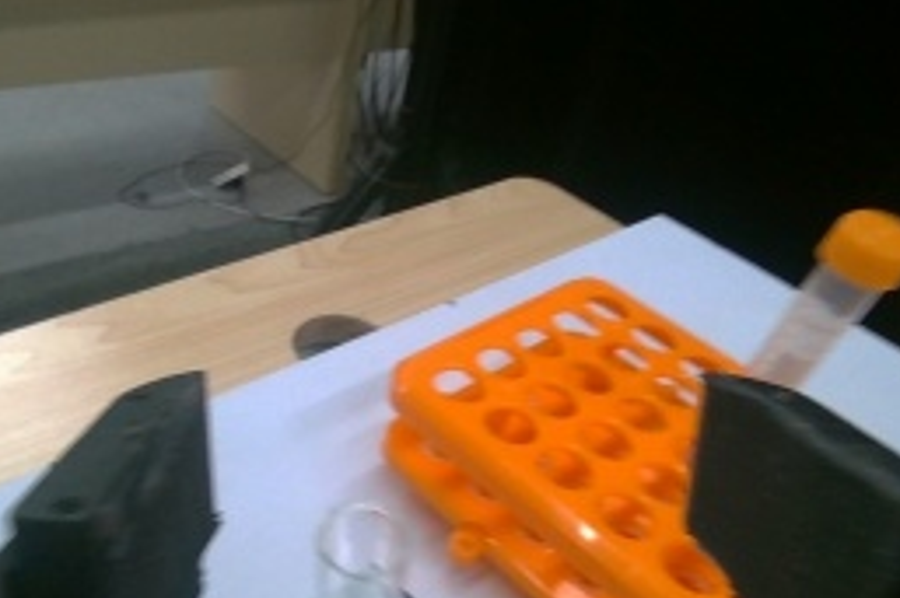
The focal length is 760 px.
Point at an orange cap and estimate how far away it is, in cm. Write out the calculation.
Position in the image: (873, 246)
Edges: (851, 281), (896, 214)
Size in pixels = sqrt((896 - 851)^2 + (281 - 214)^2) = 81 px
Real size: about 2.1 cm
Distance from the camera = focal length * real size / size in pixels = 760 * 2.1 / 81 = 19.7 cm
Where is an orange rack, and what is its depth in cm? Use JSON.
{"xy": [548, 403], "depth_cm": 26.0}
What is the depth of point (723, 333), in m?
0.393
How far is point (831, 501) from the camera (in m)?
0.077
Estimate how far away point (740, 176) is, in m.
1.049
